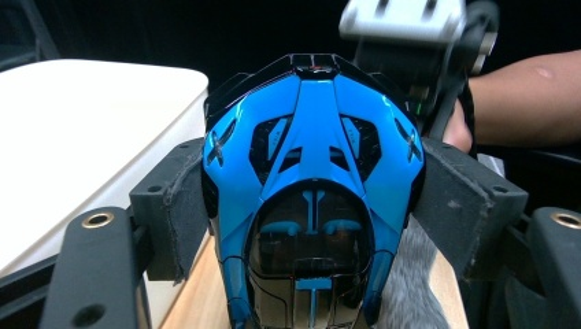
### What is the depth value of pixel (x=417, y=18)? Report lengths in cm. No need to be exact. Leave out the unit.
14

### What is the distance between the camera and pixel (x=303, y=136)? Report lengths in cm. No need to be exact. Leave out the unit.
8

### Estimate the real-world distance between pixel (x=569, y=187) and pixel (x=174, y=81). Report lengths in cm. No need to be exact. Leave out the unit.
45

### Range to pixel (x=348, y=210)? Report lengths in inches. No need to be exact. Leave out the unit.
3

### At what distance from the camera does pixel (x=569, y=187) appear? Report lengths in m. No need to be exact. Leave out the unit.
0.34

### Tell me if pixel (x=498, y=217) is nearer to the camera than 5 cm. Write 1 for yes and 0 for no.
0

